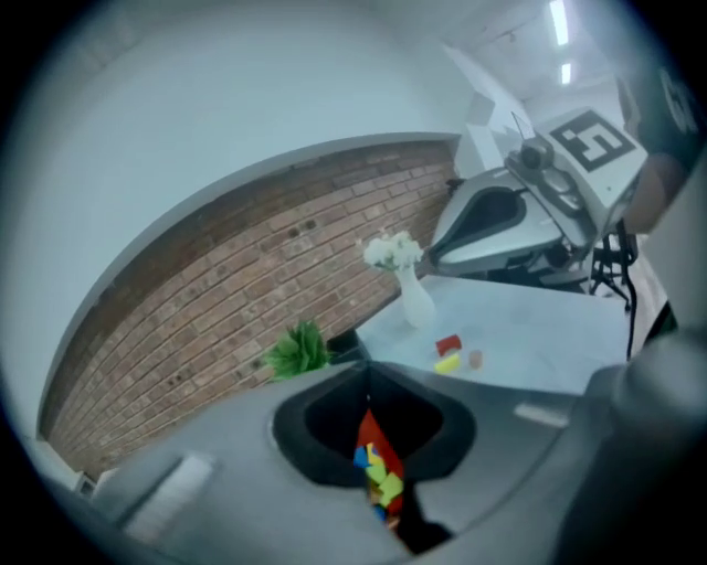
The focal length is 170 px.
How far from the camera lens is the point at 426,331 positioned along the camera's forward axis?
48.4cm

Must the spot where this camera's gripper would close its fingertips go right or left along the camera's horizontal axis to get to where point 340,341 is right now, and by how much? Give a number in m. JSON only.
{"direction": "left", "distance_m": 0.060}

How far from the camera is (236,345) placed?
52.5 centimetres

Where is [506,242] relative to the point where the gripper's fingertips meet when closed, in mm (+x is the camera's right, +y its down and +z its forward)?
(101, -83, -12)

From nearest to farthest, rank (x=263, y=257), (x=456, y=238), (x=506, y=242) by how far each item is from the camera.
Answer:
1. (x=506, y=242)
2. (x=456, y=238)
3. (x=263, y=257)

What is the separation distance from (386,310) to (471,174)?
1.05m

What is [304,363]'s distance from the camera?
0.28 meters

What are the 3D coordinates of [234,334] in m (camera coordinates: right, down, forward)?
(-0.466, 0.201, 0.520)

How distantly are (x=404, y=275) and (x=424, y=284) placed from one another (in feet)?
1.10

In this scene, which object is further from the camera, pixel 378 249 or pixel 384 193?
pixel 384 193

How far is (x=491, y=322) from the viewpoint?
385 millimetres

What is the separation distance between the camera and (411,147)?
2.467 ft

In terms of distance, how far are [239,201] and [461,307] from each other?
2.793 ft

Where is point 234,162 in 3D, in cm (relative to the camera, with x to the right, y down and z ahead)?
(-36.5, -34.8, 35.7)

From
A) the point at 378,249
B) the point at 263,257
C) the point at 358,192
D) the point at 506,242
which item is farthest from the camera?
the point at 358,192

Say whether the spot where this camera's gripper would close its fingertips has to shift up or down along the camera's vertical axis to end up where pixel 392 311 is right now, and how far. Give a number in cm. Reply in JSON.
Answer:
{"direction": "down", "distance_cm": 7.3}

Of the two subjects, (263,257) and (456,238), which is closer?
(456,238)

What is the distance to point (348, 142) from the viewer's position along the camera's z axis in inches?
20.66

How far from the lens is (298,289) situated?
610mm

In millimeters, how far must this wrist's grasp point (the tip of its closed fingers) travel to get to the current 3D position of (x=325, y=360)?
232

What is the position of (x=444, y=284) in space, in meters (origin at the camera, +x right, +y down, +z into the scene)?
(0.365, 0.013, 0.668)

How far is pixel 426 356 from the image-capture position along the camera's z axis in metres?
0.40

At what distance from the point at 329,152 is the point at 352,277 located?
0.52 meters

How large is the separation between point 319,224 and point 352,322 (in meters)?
0.43

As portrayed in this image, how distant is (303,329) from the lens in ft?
1.04

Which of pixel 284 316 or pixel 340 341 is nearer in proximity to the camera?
pixel 340 341

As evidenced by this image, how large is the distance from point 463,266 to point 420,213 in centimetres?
81.4
